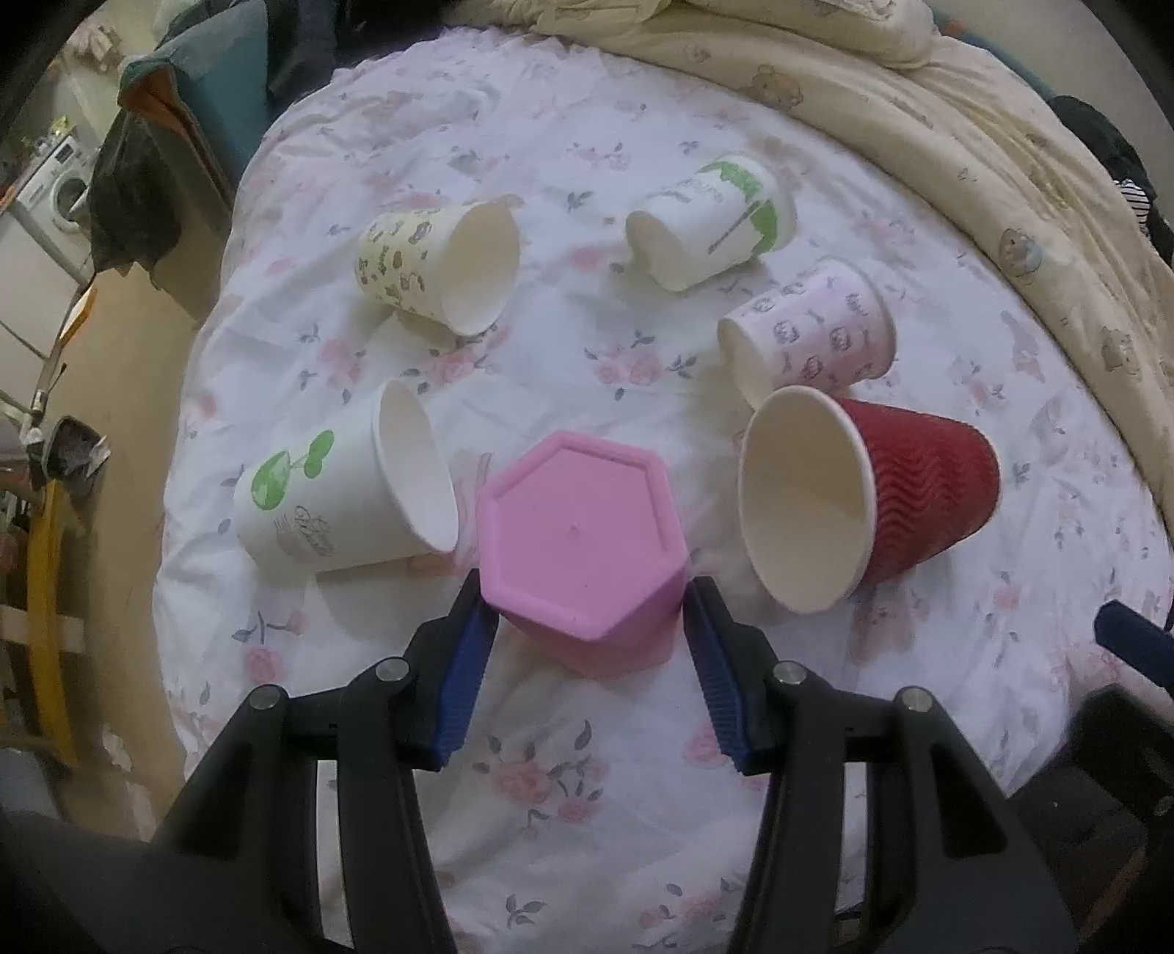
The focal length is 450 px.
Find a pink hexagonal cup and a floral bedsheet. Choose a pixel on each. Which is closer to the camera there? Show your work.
Pink hexagonal cup: at (585, 555), depth ≈ 9.3 cm
Floral bedsheet: at (593, 820), depth ≈ 14.4 cm
Comparison: 9.3 < 14.4
Closer to the camera: pink hexagonal cup
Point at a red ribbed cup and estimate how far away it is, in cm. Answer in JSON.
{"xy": [935, 468], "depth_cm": 13.2}
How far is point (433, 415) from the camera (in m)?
0.207
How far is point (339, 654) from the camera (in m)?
0.163
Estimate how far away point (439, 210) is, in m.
0.181
